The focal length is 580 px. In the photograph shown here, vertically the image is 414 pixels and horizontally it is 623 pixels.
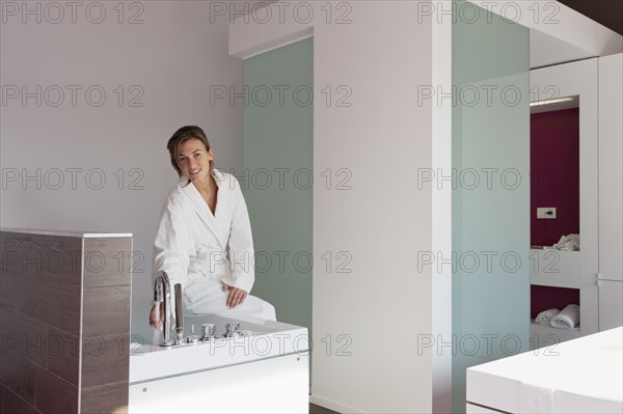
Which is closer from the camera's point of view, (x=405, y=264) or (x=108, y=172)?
(x=405, y=264)

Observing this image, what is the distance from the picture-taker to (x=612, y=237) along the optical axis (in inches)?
156

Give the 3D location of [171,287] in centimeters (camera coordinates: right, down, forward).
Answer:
(-51, 30, 212)

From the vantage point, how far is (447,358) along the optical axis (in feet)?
9.18

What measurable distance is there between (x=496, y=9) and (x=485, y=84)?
1.45 ft

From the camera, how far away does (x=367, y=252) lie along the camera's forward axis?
308 cm

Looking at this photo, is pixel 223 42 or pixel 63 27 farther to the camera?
pixel 223 42

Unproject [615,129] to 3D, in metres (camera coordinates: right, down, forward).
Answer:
(2.07, -0.53, 3.93)

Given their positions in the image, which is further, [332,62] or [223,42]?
[223,42]

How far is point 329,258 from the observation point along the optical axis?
3264mm

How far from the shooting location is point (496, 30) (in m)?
3.18

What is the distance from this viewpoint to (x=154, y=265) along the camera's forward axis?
89.0 inches

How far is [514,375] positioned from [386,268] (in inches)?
66.8

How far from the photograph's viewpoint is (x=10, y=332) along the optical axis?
6.80ft

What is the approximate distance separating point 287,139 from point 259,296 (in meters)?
1.06

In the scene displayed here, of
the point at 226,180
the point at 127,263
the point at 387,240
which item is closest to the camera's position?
the point at 127,263

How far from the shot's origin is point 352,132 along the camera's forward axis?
10.4ft

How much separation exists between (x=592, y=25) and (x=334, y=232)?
2.41 m

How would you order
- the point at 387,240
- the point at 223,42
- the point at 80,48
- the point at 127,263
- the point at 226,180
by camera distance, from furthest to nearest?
the point at 223,42
the point at 80,48
the point at 387,240
the point at 226,180
the point at 127,263

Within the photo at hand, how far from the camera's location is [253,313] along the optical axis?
2488 mm

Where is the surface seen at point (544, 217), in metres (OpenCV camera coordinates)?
(1.81, 0.08, 4.46)

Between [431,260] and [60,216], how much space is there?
2.21m

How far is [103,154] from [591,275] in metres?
3.41
